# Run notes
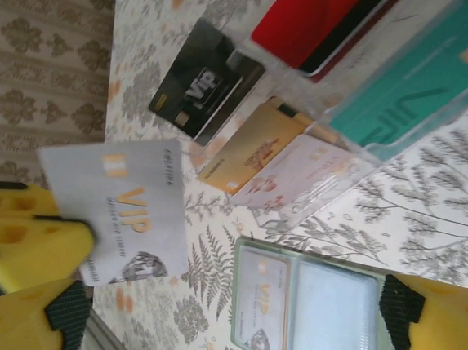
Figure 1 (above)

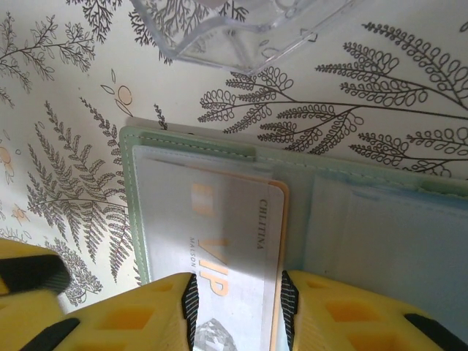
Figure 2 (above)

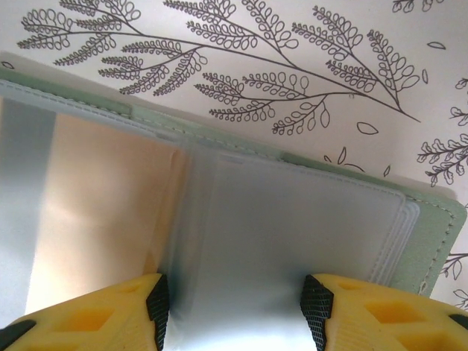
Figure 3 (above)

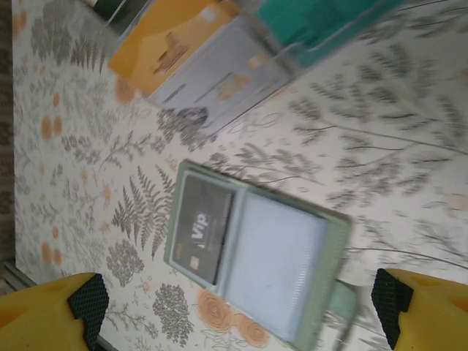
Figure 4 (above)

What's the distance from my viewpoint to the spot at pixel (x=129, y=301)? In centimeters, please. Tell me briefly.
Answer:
Close to 33.3 cm.
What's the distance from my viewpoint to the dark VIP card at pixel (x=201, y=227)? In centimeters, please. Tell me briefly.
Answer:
Depth: 24.9 cm.
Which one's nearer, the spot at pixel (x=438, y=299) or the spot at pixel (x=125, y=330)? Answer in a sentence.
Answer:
That's the spot at pixel (x=438, y=299).
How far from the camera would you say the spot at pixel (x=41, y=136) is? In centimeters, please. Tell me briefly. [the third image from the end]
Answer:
About 14.9 cm from the camera.
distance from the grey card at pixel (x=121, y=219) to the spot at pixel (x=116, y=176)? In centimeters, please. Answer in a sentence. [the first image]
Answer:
I get 2.4 cm.
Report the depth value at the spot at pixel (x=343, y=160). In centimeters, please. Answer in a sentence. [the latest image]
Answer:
I'd say 18.5 cm.
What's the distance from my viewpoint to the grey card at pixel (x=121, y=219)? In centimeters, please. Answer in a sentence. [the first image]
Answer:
It's 14.6 cm away.
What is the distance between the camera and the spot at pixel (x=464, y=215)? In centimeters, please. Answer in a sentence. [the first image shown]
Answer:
The spot at pixel (x=464, y=215) sits about 18.1 cm away.
